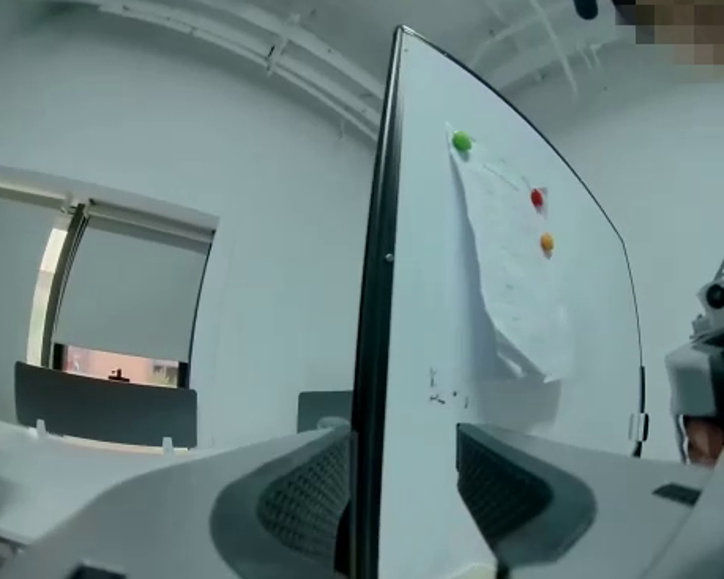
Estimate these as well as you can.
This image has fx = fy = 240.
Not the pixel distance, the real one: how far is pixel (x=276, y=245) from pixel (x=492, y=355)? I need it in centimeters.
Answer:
128.2 centimeters
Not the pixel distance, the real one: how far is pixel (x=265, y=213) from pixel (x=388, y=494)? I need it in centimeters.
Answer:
138.4 centimeters
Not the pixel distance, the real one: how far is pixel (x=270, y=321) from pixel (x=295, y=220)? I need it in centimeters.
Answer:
59.9 centimeters
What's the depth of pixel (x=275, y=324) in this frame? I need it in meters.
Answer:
1.211 meters
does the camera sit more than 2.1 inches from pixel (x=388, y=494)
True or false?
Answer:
true
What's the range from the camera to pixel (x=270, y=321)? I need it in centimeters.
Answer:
119.9 centimeters
